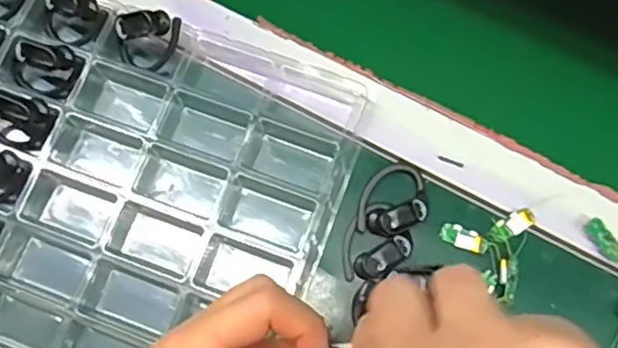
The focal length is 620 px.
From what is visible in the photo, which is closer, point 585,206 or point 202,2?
point 585,206

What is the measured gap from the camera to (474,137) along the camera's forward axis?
398 millimetres

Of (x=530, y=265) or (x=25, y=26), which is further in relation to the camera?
(x=25, y=26)

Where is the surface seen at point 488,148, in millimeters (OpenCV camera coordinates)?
(114, -17, 396)

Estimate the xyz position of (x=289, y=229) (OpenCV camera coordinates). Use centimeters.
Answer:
(-1.2, 3.4, 38.3)

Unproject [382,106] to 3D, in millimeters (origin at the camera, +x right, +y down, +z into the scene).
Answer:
(48, -44, 404)

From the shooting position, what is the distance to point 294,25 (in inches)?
33.35

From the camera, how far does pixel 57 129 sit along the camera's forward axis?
38.8 centimetres

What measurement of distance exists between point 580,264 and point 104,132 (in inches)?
12.35

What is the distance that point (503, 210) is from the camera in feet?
1.261

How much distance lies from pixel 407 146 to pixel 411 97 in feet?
0.112

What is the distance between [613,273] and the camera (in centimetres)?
37.4

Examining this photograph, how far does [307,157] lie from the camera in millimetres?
403

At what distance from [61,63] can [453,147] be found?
25.2 centimetres

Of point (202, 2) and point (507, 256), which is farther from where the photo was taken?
point (202, 2)

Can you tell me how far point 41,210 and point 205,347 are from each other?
0.679ft

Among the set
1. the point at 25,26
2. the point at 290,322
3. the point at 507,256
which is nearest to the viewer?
the point at 290,322

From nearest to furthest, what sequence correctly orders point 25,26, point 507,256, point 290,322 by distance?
1. point 290,322
2. point 507,256
3. point 25,26

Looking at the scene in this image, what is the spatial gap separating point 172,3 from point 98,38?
0.061 meters

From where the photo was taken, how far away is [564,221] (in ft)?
1.250

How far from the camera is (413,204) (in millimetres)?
379

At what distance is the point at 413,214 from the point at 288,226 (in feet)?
0.253

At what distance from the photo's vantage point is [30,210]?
0.393 meters
